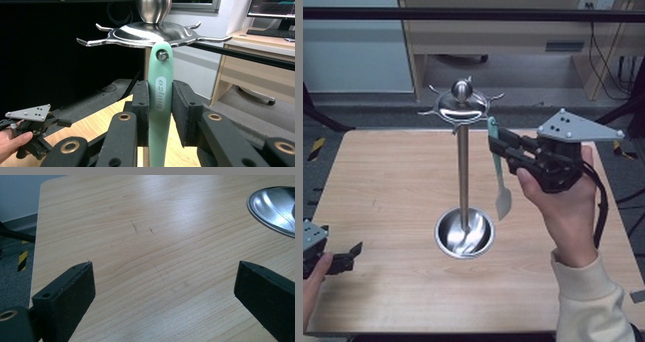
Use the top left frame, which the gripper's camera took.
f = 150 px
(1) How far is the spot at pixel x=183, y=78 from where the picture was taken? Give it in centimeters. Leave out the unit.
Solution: 176.5
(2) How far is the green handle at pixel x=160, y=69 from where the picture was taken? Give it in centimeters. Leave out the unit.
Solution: 9.6
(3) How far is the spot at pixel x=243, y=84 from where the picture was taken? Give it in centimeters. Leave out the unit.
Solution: 133.1
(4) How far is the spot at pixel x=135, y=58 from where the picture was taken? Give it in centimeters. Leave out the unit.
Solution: 198.3
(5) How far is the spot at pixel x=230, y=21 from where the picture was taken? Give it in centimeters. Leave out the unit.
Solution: 124.4
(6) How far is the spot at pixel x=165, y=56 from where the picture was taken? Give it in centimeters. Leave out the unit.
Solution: 9.6
